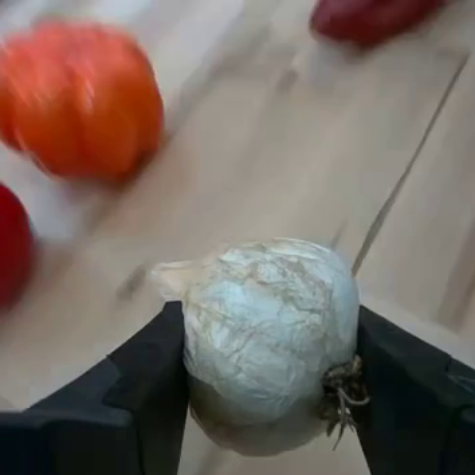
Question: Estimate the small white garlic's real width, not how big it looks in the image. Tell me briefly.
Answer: It's about 3.6 cm across.

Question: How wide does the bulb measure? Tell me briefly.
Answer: That'd be about 3.5 cm.

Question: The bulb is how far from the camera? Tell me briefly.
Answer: Looks like 8.4 cm.

